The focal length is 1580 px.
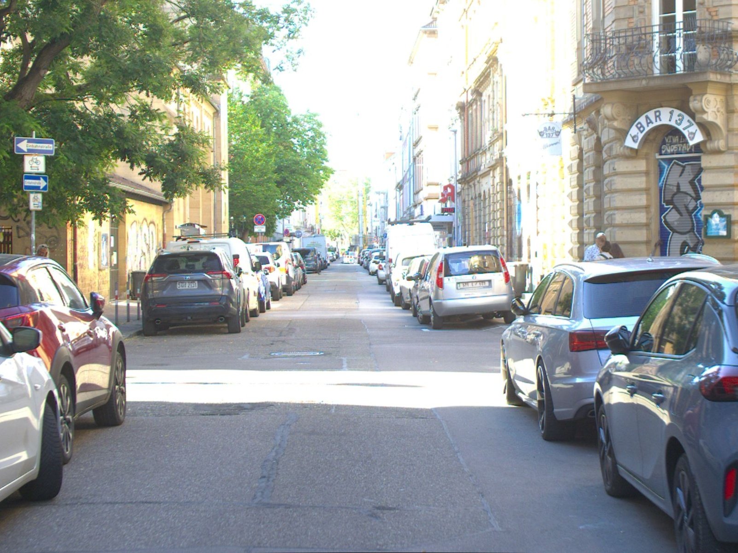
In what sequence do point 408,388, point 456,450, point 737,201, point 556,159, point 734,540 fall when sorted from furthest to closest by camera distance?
point 556,159
point 737,201
point 408,388
point 456,450
point 734,540

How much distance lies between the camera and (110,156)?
99.9 feet

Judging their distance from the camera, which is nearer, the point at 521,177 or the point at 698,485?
the point at 698,485

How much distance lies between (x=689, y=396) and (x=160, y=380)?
11.9 meters

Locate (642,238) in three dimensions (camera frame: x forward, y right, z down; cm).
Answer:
(3099, 538, -75)

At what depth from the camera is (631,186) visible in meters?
31.2

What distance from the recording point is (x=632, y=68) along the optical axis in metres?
31.2

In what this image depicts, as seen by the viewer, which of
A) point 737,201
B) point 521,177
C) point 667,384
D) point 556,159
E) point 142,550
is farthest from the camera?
point 521,177

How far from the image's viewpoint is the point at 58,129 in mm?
29122

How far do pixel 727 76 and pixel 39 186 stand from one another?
1333 centimetres

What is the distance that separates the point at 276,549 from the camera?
8.04 meters

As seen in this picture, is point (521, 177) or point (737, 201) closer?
point (737, 201)

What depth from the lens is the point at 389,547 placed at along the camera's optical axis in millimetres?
8188

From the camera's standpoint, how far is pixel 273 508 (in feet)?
30.0

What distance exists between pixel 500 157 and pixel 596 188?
25000 millimetres

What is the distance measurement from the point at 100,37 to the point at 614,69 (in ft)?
36.4

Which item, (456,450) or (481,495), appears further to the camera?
(456,450)

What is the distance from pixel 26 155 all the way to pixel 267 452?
1976 cm

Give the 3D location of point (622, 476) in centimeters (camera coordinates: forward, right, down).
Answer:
(987, 159, 124)

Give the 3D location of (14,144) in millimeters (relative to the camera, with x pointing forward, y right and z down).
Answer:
(28656, -6414, -2383)

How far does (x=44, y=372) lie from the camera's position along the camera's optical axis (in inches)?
370

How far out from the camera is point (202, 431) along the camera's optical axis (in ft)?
44.1

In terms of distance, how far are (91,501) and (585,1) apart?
30.9m
